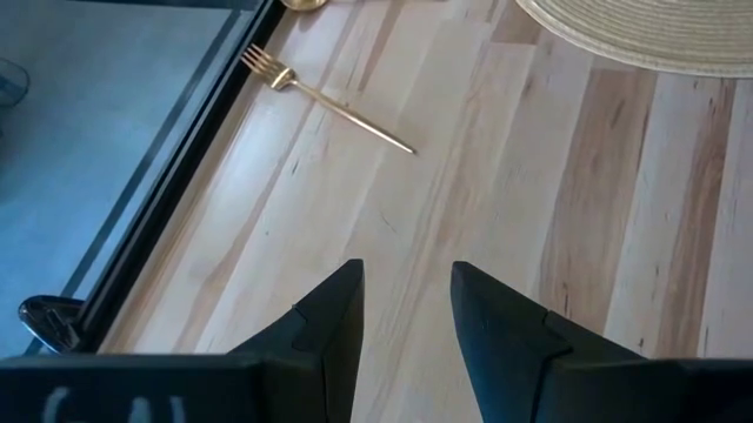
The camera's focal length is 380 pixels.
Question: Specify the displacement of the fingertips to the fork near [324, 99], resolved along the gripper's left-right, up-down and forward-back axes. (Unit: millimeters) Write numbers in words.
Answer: left: sixty-three millimetres, then up: thirty-seven millimetres, then forward: two hundred seventy-four millimetres

